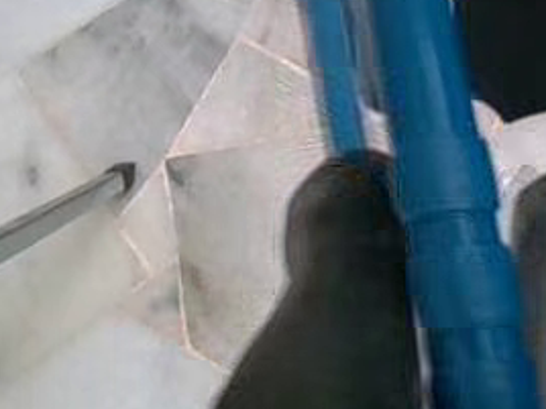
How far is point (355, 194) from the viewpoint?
0.097 metres

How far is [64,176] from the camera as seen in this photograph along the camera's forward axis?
0.911 metres

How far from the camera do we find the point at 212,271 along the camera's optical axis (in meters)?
0.838

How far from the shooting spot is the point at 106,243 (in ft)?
2.862

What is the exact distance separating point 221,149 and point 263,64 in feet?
0.367

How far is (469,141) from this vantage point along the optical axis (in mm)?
87

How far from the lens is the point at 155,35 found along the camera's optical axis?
3.148 feet

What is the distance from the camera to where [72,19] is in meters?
0.988

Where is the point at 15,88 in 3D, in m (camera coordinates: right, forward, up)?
(-0.285, 0.965, 0.131)

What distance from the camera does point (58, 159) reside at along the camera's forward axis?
920 mm

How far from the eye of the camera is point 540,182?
0.321 feet

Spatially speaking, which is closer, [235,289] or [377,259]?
[377,259]

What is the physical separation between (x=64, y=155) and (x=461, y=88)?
866 mm

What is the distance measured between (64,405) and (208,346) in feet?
0.473

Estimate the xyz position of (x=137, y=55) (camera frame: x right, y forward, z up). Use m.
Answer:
(-0.151, 0.953, 0.169)

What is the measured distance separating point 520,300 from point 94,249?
81.6 cm

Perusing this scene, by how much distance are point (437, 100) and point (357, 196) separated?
0.016 meters

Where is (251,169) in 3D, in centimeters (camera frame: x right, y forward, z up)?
(-2.1, 87.2, 3.6)

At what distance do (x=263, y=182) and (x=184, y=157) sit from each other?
0.303 ft
